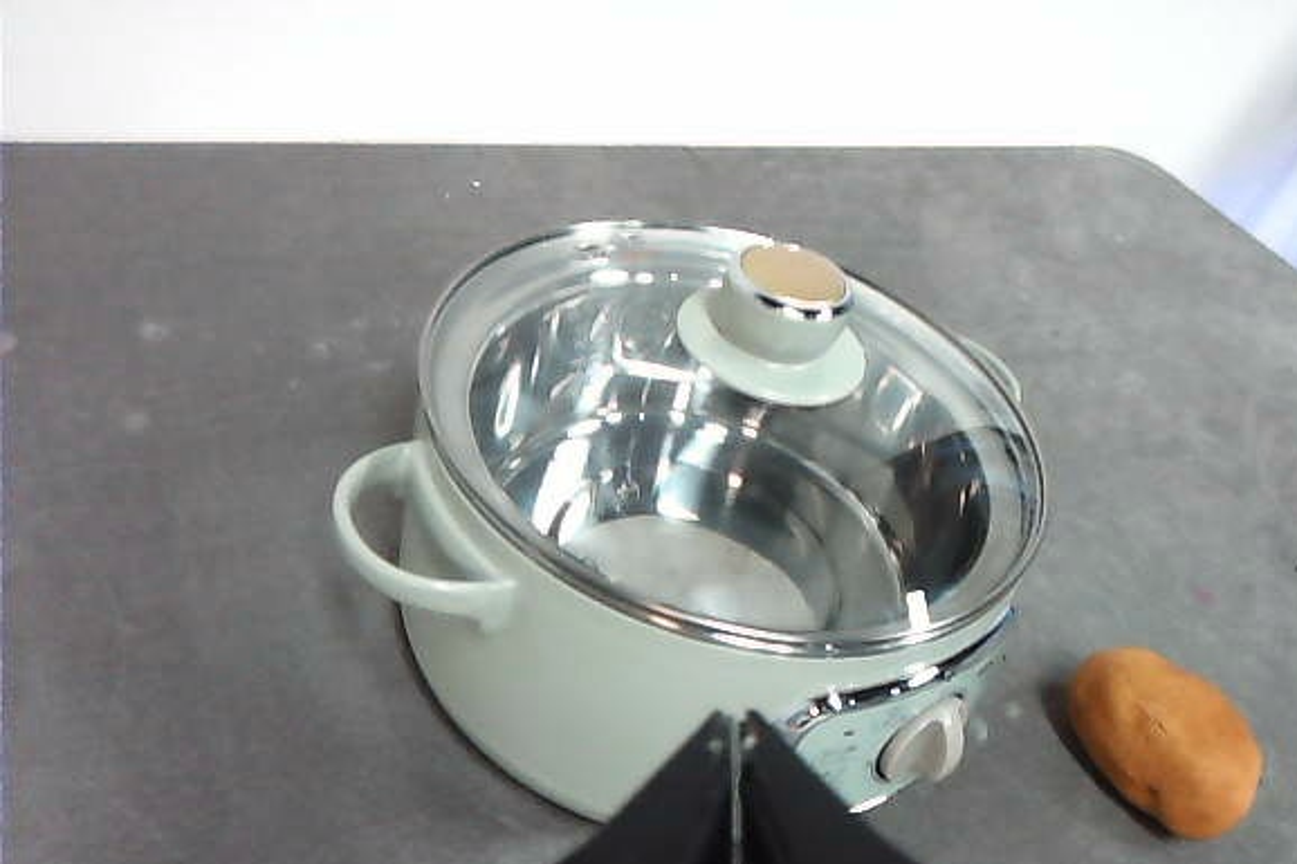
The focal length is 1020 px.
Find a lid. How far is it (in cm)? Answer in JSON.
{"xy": [710, 427], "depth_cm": 48.6}
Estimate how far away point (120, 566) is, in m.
0.434
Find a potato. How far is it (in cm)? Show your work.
Location: (1154, 723)
Edges: (1117, 786), (1215, 688)
Size in pixels = √((1215 - 1117)² + (786 - 688)²) = 139 px
Actual size ≈ 6.5 cm
Depth = focal length · actual size / size in pixels = 1020 · 6.5 / 139 = 47.7 cm
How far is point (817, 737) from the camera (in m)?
0.330
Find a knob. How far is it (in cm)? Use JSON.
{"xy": [925, 750], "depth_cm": 35.5}
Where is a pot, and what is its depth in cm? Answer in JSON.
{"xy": [705, 481], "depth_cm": 50.3}
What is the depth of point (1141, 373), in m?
0.757
